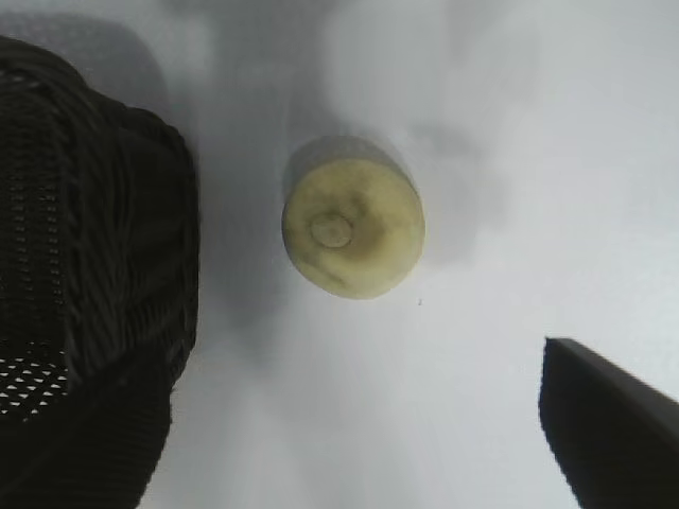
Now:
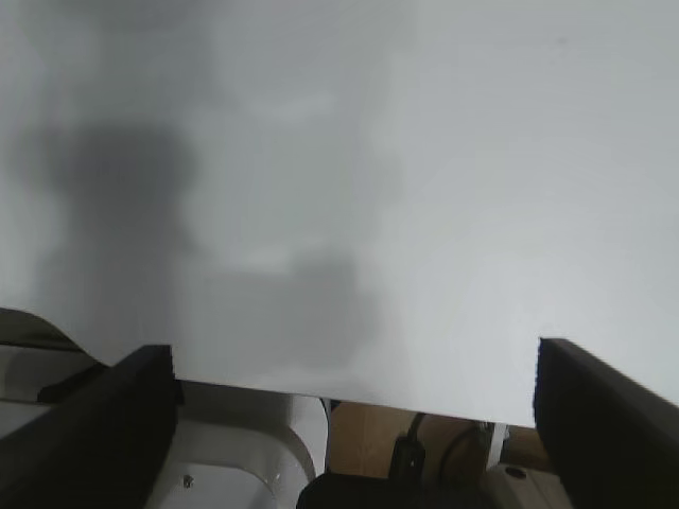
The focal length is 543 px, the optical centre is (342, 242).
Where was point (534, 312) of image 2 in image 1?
out of view
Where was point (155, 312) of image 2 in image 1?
out of view
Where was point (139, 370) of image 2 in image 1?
on the gripper
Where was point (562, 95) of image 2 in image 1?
out of view
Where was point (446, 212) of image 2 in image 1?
out of view
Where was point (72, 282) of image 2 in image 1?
out of view
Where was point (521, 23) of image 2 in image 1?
out of view
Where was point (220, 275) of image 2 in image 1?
out of view
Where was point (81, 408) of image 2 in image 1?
on the gripper
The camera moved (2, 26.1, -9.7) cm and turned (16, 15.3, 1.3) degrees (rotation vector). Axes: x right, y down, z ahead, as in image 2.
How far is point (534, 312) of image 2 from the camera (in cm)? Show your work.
In image 1: out of view, so can't triangulate
Depth ≈ 30.6 cm
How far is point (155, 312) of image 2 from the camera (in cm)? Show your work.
In image 1: out of view, so can't triangulate
Depth ≈ 30.7 cm
